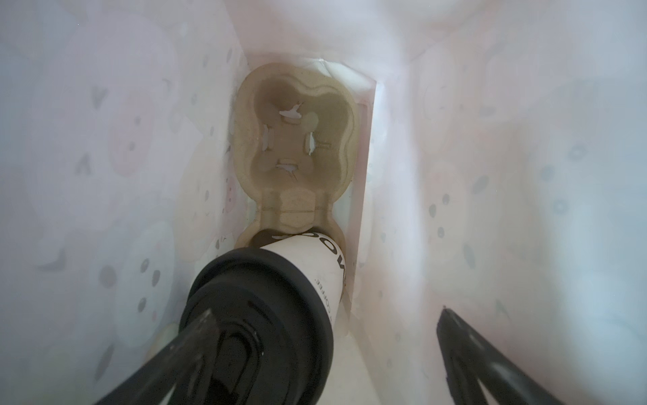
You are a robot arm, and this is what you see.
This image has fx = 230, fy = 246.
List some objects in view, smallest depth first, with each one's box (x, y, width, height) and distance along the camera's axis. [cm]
white paper coffee cup: [261, 232, 84, 93]; 15.5 cm
brown cardboard cup holder: [233, 63, 127, 189]; 21.5 cm

